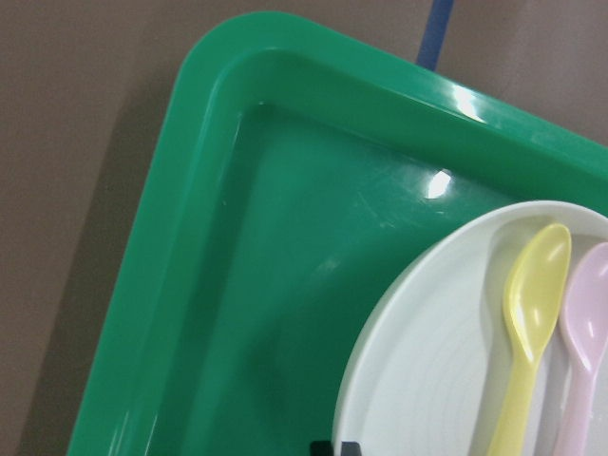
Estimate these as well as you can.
**Could you estimate how far pixel 542,426 is from the camera?**
Pixel 542,426 lies at roughly 19.5 centimetres from the camera.

**What distance separates pixel 185,377 from pixel 193,308?**
From pixel 185,377 to pixel 193,308 it is 2.7 centimetres.

**Guess how far pixel 193,308 is from the lens.**
In this image, the depth of pixel 193,308 is roughly 17.1 centimetres.

**What depth does the camera see pixel 227,121 at?**
In this image, the depth of pixel 227,121 is roughly 16.9 centimetres.

**Work out how far pixel 113,256 is from the camera's viewpoint.**
Along the camera's viewing axis, pixel 113,256 is 16.5 centimetres out.

**Determine the distance from pixel 28,15 to pixel 542,426.**
The Euclidean distance from pixel 28,15 to pixel 542,426 measures 26.6 centimetres.

